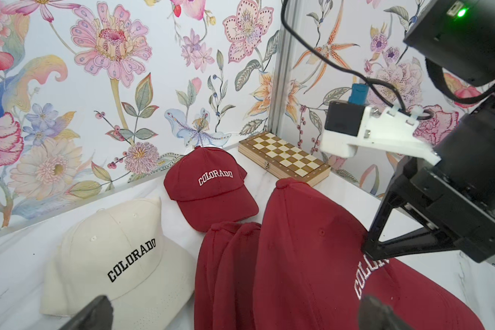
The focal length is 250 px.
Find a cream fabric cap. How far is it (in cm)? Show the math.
Position in the image: (117, 258)
Opposite edges: (64, 234), (184, 303)
Size in pixels = √((184 - 64)² + (303 - 234)²) = 138 px
Physical size ≈ 20.1 cm
Distance from the camera = focal length × physical size / size in pixels = 250 × 20.1 / 138 = 36.4 cm
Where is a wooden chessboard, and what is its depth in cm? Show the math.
Position in the image: (270, 151)
Opposite edges: (245, 139), (321, 180)
Size in pixels = √((321 - 245)² + (180 - 139)²) = 86 px
Physical size ≈ 24.4 cm
Distance from the camera = focal length × physical size / size in pixels = 250 × 24.4 / 86 = 70.9 cm
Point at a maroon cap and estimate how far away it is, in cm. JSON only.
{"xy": [203, 182], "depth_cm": 53.4}
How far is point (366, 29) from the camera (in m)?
0.597
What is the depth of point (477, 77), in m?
0.162
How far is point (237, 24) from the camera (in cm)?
66.0
